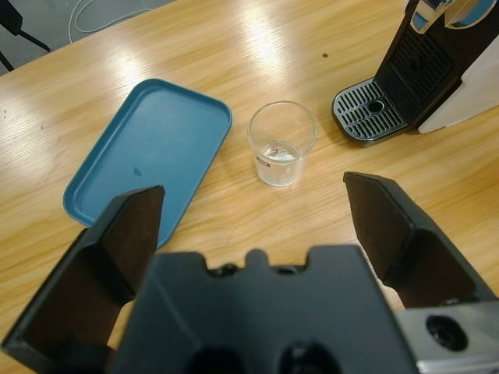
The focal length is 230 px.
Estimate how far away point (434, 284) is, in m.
0.069
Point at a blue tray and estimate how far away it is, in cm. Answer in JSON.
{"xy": [164, 138], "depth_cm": 34.2}
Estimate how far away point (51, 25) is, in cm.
151.8
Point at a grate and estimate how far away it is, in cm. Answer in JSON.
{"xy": [368, 116], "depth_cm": 29.9}
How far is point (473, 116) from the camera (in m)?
0.315
